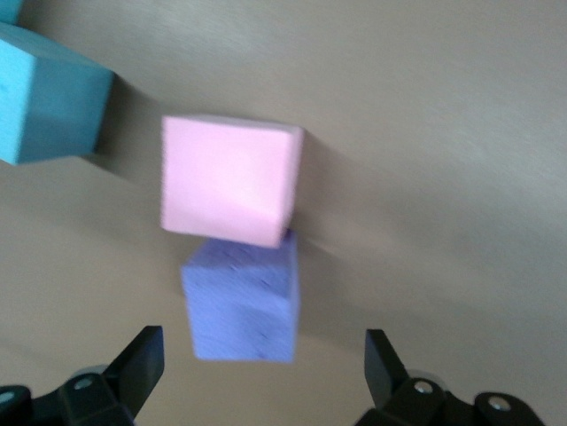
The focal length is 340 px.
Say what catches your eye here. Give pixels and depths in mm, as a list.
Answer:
- pink block (228, 177): 171 mm
- purple block (239, 305): 190 mm

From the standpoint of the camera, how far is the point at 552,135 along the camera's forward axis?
0.20 metres

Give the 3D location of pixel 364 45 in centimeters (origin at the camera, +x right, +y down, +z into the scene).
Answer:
(4.6, -10.0, 19.9)

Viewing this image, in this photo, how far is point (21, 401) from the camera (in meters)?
0.10

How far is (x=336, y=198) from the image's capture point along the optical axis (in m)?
0.23

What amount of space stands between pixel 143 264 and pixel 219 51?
0.16 m

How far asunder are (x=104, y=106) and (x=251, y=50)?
10.6 cm

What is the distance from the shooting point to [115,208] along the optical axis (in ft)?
0.82

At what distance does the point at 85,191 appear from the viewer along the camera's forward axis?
0.25m

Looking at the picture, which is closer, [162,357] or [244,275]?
[162,357]

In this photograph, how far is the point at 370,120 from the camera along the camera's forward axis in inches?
8.29

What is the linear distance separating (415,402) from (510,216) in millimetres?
169

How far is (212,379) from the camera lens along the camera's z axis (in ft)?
0.94

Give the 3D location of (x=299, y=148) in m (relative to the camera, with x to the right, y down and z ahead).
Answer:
(0.008, -0.043, 0.216)

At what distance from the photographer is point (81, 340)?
11.41 inches

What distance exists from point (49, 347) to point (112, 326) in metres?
0.07

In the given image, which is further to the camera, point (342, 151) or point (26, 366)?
point (26, 366)

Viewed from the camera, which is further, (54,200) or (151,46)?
(54,200)
